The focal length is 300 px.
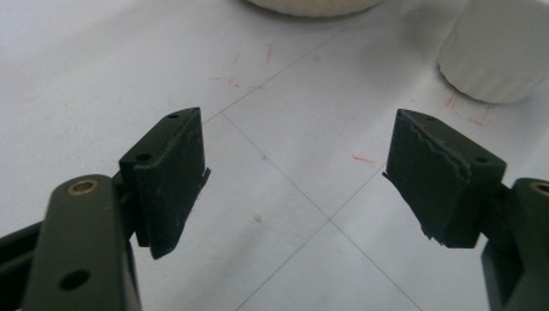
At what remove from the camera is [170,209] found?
3.29 inches

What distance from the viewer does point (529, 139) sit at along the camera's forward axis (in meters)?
0.178

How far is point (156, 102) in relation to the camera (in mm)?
189

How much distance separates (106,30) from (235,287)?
0.208 metres

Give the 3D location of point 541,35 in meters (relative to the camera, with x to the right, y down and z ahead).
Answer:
(0.131, -0.059, 0.142)

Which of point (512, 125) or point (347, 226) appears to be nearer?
point (347, 226)

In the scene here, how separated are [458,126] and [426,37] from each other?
82 millimetres

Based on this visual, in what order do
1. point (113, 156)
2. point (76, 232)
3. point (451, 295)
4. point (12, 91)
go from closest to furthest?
point (76, 232)
point (451, 295)
point (113, 156)
point (12, 91)

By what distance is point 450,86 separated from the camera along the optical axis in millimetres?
199

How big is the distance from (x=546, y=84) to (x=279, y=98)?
0.184 meters

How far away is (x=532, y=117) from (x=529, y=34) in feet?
0.220

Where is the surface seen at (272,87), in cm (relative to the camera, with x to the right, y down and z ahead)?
(-0.1, -4.5, 19.6)

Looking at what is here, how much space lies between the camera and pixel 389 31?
8.81 inches

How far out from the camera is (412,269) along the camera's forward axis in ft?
0.463

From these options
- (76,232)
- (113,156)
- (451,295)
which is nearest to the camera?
(76,232)

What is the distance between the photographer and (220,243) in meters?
0.146

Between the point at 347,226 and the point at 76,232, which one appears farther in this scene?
the point at 347,226

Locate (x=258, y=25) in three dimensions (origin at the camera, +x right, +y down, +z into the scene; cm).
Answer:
(-1.2, -10.1, 22.7)

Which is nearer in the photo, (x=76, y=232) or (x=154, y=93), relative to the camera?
(x=76, y=232)

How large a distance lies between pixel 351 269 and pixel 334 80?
0.397 ft

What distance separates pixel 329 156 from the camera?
0.561 feet

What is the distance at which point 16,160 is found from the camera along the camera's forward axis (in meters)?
0.167

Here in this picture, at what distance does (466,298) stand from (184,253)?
13.5 cm
